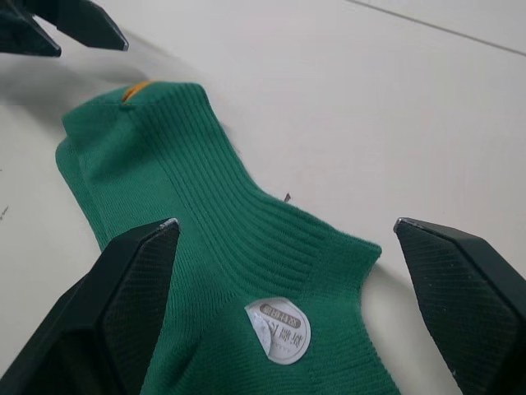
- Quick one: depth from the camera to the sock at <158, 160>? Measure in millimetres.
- 162 mm
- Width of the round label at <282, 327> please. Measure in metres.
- 0.018 m
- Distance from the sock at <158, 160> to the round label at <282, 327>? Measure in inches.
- 4.0 in
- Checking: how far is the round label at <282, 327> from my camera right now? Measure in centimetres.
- 11.2 cm
